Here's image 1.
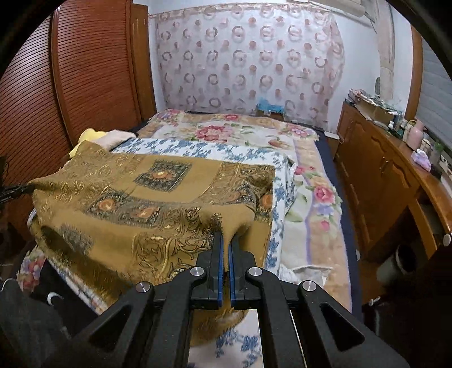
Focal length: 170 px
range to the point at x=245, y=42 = 1.46m
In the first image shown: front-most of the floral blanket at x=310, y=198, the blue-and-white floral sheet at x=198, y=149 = the blue-and-white floral sheet
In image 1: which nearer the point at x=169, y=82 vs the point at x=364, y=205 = the point at x=364, y=205
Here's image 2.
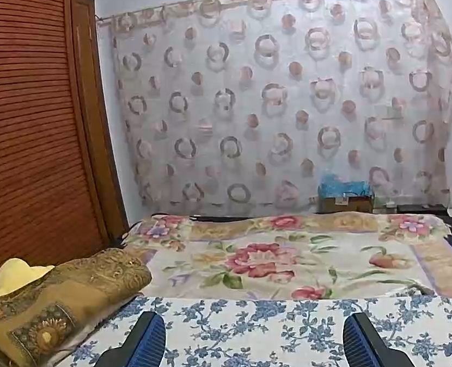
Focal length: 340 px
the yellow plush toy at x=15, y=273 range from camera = 0.77m
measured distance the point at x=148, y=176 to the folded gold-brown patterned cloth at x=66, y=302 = 2.06m
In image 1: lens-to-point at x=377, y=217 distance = 0.87m
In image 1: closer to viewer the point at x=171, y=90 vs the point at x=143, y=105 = the point at x=143, y=105
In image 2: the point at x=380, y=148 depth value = 2.00m
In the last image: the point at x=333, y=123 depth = 2.07m
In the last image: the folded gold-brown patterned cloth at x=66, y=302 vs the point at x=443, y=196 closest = the folded gold-brown patterned cloth at x=66, y=302
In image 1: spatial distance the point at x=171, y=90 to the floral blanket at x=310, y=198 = 2.26m
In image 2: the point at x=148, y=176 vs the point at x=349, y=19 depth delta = 0.67m
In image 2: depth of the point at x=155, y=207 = 2.58m
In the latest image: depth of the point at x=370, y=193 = 1.95m
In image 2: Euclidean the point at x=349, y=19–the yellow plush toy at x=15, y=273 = 2.11m
